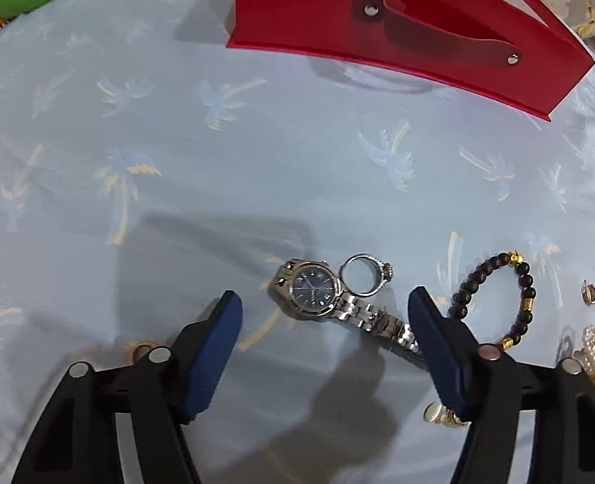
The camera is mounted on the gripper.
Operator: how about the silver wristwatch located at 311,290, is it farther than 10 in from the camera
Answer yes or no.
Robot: No.
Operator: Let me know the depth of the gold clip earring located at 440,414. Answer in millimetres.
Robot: Depth: 118 mm.
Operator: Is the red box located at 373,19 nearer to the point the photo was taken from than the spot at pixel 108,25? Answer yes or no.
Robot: Yes.
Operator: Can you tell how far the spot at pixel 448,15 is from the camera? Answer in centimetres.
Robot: The camera is 15.0 cm from the spot at pixel 448,15.
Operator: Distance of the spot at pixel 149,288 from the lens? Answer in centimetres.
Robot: That's 12.6 cm.
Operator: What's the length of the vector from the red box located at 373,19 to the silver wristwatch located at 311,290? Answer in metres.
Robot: Best guess: 0.182 m.
